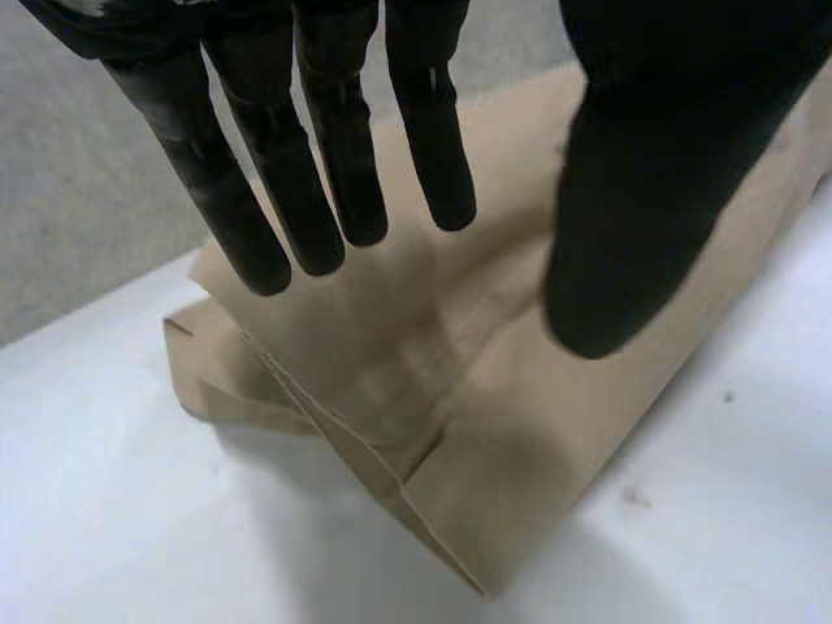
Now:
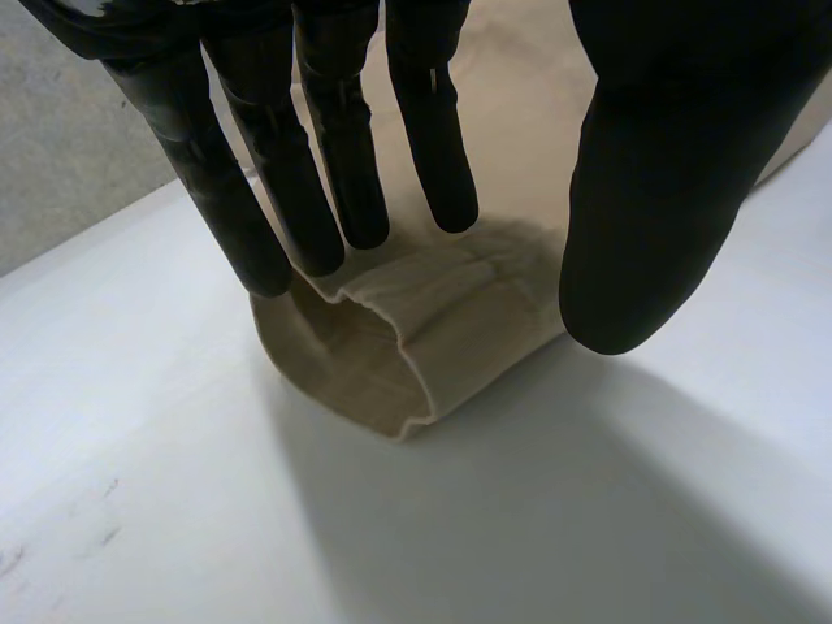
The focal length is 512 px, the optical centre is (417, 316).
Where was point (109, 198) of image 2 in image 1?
[21, 320]
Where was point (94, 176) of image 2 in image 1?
[5, 299]
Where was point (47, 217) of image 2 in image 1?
out of view
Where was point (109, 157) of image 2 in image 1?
[24, 282]
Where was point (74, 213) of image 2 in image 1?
out of view
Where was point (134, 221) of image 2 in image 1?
[45, 347]
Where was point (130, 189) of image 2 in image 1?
[44, 311]
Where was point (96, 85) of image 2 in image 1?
[17, 214]
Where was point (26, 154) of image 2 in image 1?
out of view
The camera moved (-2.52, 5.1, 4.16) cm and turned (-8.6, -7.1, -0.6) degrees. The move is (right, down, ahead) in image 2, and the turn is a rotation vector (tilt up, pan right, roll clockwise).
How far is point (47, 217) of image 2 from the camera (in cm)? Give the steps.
In image 1: out of view, so can't triangulate
Estimated depth ~ 61.4 cm
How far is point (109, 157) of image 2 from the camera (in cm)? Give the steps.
In image 1: (24, 282)
Lens distortion: small
Corrected for the turn = (24, 282) rotated by (8.6, 7.1, 0.6) degrees = (110, 206)
Parallax in y = 206 - 157 = 49 px
Pixels from centre = 206 - 316 = -110 px
Depth = (focal length * move down - pixels from centre * move ahead) / parallax = (512 * 5.1 - (-110) * 4.16) / 49 = (2611.2 - (-457.6)) / 49 = 3068.8 / 49 = 62.6 cm
